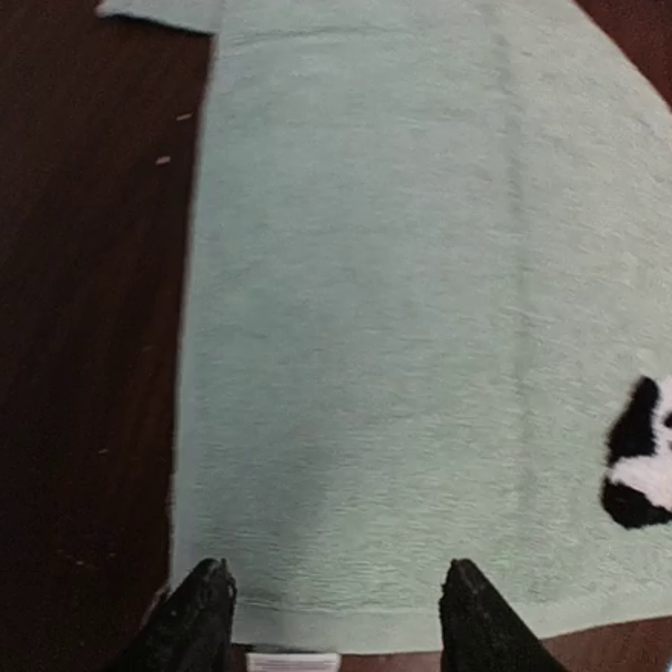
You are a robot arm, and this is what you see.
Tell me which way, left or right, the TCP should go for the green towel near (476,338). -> Right
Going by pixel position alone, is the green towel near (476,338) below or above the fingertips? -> Above
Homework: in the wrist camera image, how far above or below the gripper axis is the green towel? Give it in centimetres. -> Up: 0.6 centimetres
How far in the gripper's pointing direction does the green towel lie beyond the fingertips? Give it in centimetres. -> 9.9 centimetres
